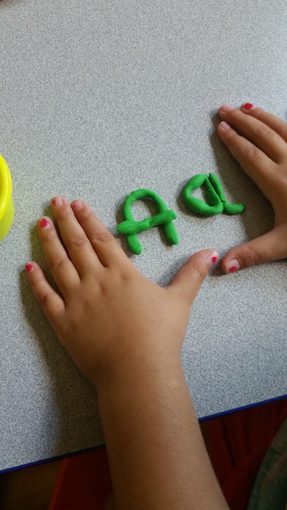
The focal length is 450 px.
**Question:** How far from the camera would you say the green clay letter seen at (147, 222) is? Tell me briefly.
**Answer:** The camera is 13 inches from the green clay letter seen at (147, 222).

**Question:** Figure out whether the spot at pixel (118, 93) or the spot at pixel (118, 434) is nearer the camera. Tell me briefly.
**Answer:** The spot at pixel (118, 434) is the nearer one.

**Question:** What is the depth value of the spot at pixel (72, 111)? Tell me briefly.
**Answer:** 15 inches, roughly.

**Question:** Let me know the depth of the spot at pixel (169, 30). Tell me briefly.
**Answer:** It's 17 inches away.

